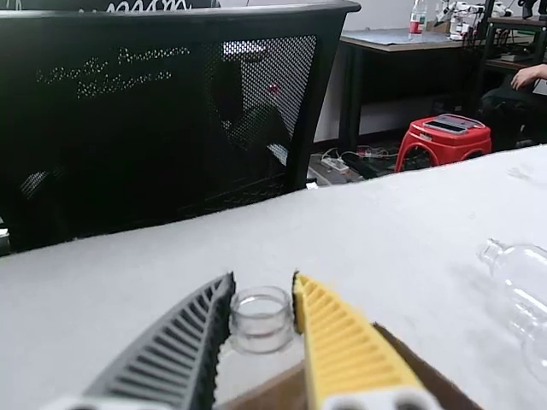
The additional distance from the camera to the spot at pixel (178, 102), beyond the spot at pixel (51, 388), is 22.8 cm.
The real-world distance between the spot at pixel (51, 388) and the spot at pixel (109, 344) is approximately 3.9 cm.
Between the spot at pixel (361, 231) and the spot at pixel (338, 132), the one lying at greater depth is the spot at pixel (338, 132).
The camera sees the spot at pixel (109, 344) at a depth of 25.5 cm.
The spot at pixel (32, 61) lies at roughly 36.6 cm from the camera.
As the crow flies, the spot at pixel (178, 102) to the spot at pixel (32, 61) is 14.8 cm.
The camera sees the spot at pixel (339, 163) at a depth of 214.2 cm.
